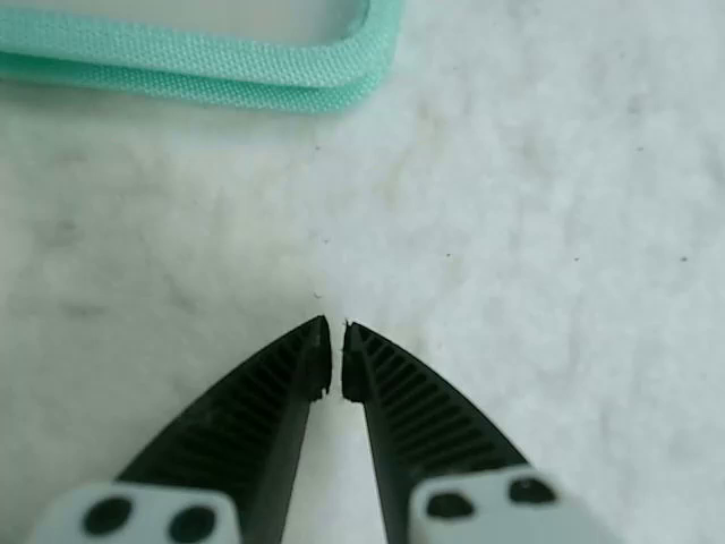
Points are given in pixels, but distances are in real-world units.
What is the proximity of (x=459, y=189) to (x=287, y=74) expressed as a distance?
0.069 metres

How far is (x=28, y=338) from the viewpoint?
0.155 m

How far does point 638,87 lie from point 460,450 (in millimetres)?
166

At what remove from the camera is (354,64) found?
161 millimetres

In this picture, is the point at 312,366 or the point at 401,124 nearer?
the point at 312,366

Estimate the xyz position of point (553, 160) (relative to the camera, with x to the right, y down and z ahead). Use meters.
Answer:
(0.066, -0.041, 0.186)

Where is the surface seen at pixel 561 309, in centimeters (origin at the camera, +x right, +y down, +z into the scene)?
(6.6, 1.3, 18.0)

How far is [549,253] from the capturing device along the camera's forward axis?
0.182m

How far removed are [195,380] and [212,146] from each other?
7.5cm

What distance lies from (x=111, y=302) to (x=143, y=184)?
0.039 metres

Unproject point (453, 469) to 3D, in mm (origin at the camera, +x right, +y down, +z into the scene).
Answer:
(14, 35, 90)

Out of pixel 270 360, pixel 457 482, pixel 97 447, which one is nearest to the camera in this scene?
pixel 457 482

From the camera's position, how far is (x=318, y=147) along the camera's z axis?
0.173m

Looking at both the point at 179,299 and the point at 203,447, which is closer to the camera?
the point at 203,447

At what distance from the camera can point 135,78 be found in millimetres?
161

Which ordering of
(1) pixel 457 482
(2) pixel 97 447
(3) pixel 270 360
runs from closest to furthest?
(1) pixel 457 482
(3) pixel 270 360
(2) pixel 97 447

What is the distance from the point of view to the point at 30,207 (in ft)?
0.522

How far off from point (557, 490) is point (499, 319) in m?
0.098

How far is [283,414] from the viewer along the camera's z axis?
103 millimetres

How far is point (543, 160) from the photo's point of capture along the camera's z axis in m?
0.185

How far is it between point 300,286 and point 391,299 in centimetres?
3.1

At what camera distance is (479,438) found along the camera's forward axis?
9.8 centimetres

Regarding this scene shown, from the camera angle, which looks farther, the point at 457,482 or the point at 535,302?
the point at 535,302
